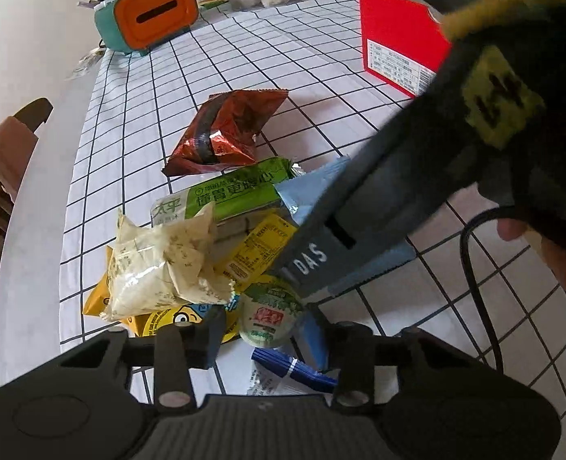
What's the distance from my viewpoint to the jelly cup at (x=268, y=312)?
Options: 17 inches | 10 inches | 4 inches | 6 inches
6 inches
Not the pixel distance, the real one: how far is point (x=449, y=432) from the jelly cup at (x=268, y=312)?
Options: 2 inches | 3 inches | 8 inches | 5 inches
5 inches
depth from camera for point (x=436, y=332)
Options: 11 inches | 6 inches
6 inches
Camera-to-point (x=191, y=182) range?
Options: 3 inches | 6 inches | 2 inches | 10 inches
10 inches
